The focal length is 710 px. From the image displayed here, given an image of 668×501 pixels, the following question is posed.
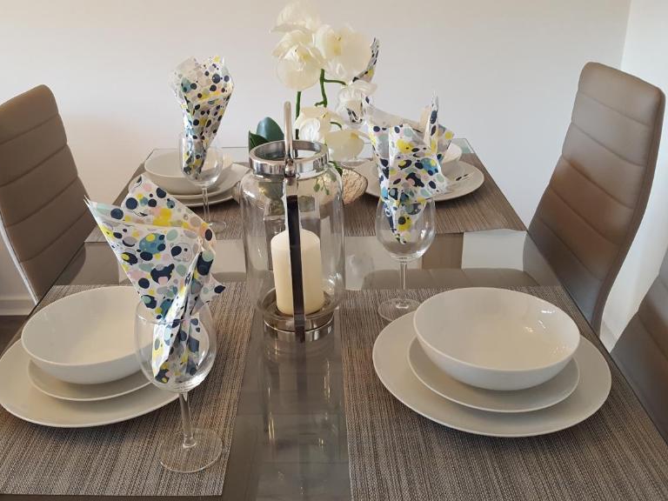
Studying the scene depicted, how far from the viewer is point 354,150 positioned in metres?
1.25

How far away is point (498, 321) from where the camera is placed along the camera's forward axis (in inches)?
42.5

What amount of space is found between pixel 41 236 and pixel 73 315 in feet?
2.35

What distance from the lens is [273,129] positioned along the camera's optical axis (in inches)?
59.2

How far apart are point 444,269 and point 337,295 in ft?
0.95

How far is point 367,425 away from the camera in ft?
2.98

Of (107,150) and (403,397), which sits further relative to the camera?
(107,150)

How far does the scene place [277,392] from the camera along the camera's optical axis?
0.98 metres

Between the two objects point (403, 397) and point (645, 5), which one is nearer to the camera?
point (403, 397)

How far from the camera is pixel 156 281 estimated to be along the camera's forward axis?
734mm

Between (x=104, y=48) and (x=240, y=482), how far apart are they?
205 cm

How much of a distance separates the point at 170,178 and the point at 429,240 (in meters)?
0.79

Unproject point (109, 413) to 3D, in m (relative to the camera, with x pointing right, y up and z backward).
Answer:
(-0.29, -0.21, -0.91)

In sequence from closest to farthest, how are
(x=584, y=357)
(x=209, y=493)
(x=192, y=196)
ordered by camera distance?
(x=209, y=493) < (x=584, y=357) < (x=192, y=196)

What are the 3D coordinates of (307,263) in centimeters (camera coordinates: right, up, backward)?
(-4, -2, -108)

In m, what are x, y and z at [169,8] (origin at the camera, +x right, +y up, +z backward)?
(-0.56, 0.83, -2.42)

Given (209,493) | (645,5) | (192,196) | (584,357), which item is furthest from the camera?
(645,5)

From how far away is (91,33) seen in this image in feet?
8.07

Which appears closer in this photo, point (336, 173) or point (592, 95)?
point (336, 173)

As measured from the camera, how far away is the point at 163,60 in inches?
98.1

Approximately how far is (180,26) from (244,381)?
1.78 m

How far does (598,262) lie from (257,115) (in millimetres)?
1387

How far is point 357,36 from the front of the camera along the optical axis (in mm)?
1169
